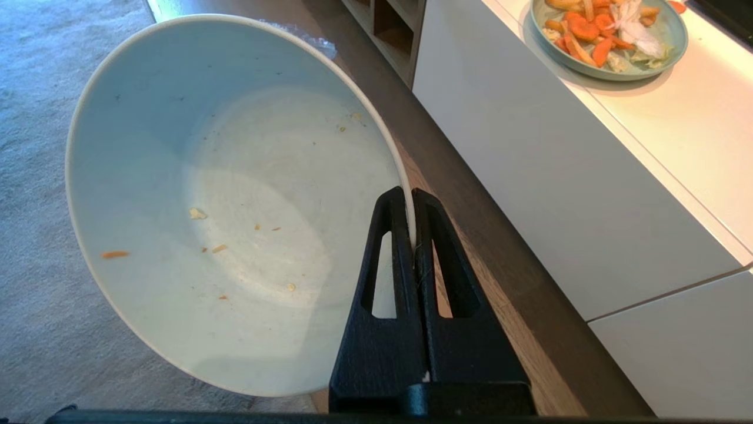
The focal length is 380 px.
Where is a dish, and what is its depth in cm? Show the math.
Position in the image: (642, 25)
Edge pixels: (537, 40), (687, 40)
Span in the image = 687 - 537 = 150 px
Real span: about 18.8 cm
Distance = focal length * real span / span in the image = 380 * 18.8 / 150 = 47.6 cm
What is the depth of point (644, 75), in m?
0.451
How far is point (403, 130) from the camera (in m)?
0.938
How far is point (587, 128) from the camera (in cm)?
46.9
